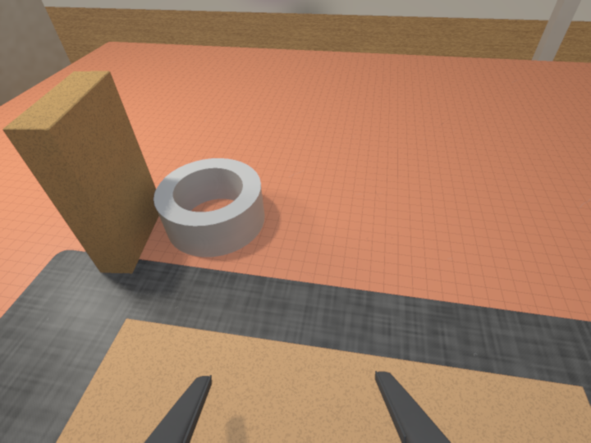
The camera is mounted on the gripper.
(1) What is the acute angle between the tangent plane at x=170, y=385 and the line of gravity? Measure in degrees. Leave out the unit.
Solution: 90
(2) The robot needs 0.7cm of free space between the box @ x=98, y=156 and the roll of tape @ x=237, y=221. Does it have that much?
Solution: yes
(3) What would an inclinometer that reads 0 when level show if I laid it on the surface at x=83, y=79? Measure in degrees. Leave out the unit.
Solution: 0
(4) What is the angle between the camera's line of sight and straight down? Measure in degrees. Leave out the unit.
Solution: 45
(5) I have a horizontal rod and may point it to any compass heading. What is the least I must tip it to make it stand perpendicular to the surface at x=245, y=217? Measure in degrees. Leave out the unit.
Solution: 0
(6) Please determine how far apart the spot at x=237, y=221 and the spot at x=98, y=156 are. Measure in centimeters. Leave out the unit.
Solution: 13.7
